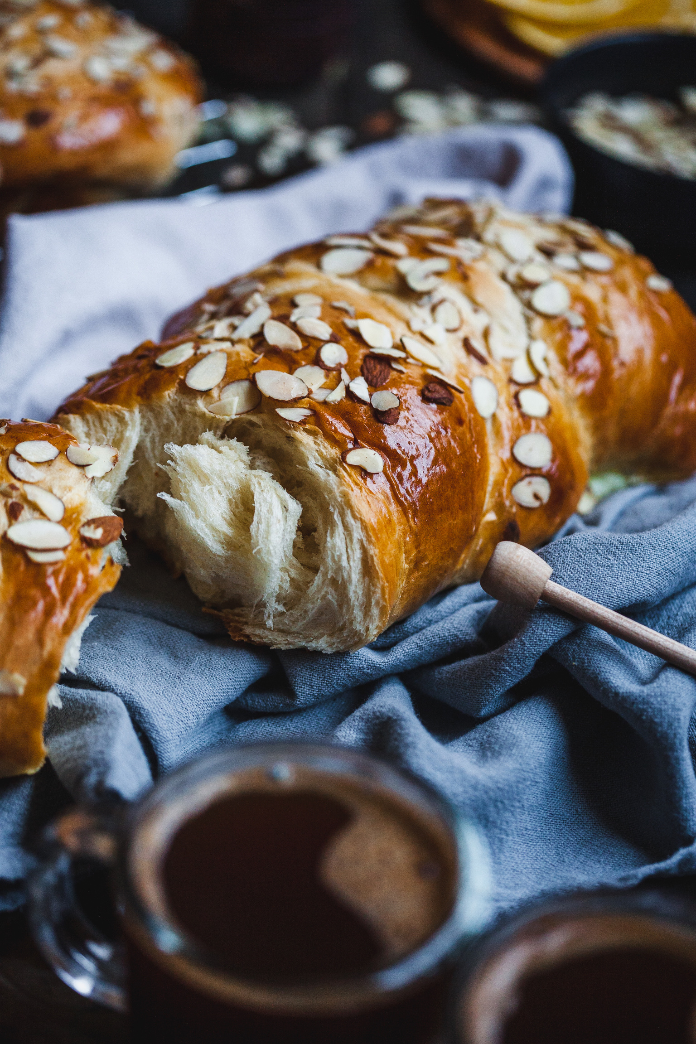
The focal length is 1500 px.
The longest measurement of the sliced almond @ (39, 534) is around 2cm.
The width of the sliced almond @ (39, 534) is 1cm.
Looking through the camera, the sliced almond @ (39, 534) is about 42cm away.
